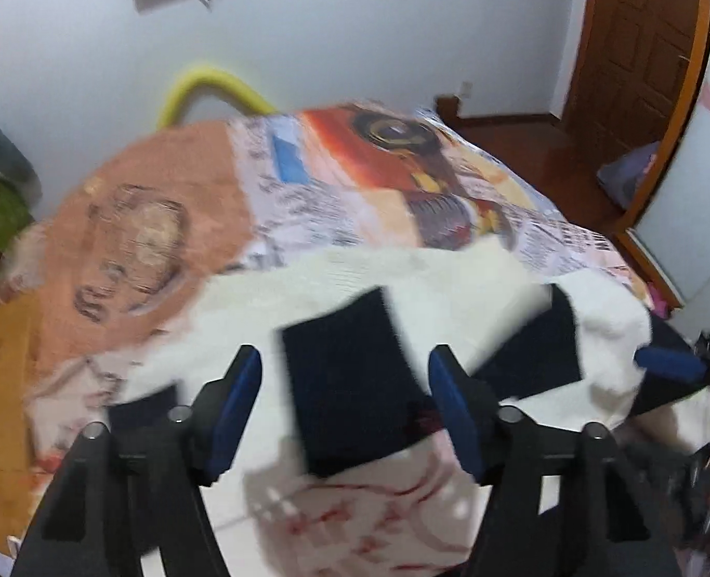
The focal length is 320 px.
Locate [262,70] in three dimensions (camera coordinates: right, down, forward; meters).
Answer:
(-0.357, -0.843, 0.991)

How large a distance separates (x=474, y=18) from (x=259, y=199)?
1.51 m

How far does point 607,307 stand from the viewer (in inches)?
8.21

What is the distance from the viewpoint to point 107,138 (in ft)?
2.91

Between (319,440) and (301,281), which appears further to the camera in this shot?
(301,281)

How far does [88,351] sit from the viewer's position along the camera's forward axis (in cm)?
29.9

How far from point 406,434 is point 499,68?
1.89m

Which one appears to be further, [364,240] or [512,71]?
[512,71]

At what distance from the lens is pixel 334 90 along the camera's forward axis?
3.868 ft

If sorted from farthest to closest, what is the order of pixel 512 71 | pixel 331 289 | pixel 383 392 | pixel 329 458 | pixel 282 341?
pixel 512 71
pixel 331 289
pixel 282 341
pixel 383 392
pixel 329 458

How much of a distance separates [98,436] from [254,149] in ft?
1.64

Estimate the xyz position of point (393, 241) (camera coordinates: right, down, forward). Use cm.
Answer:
(3.7, -4.5, 30.5)

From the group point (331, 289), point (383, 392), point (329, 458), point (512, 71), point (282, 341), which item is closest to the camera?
point (329, 458)

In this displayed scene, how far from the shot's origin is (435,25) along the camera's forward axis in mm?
1047

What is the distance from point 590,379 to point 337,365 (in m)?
0.21

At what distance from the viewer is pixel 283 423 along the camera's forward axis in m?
0.21

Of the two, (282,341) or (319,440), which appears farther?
(282,341)

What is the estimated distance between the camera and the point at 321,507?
0.18 meters

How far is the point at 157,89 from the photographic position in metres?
0.86

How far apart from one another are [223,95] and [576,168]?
186.3 centimetres

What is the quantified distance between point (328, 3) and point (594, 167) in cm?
174.6

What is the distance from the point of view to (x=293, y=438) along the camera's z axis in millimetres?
200

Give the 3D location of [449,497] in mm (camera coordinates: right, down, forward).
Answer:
(63, 140, 173)
